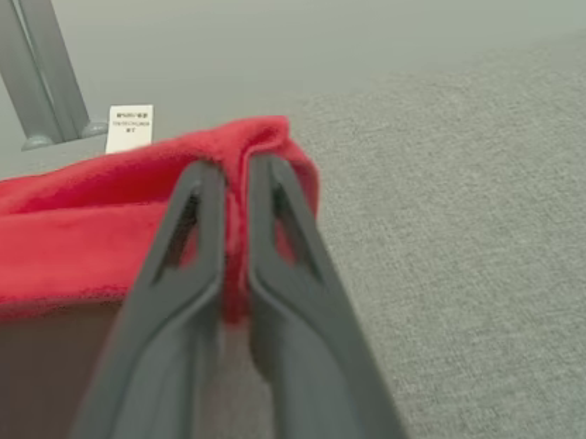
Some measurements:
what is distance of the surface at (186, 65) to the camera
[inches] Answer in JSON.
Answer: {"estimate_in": 28.4}
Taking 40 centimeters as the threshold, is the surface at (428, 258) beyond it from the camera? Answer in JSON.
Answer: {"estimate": false}
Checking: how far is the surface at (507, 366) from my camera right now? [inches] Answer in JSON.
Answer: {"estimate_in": 9.8}
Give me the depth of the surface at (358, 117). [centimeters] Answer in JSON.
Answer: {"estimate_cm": 40.3}
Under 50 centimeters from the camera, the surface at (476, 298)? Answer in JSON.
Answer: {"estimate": true}
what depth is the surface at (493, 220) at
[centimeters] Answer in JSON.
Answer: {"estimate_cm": 30.9}
